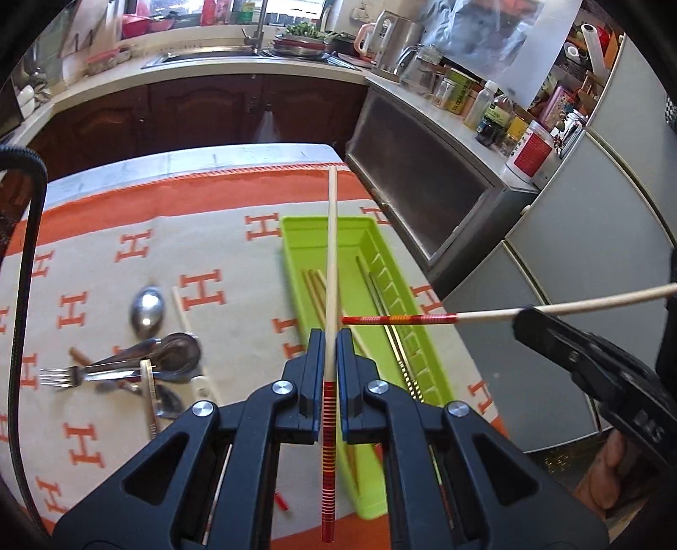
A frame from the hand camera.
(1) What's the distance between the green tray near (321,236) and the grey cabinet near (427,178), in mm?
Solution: Looks like 500 mm.
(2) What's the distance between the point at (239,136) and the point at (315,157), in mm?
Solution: Looks like 483 mm.
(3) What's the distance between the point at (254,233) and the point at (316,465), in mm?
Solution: Looks like 270 mm.
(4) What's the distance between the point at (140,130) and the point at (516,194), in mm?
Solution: Looks like 1070 mm.
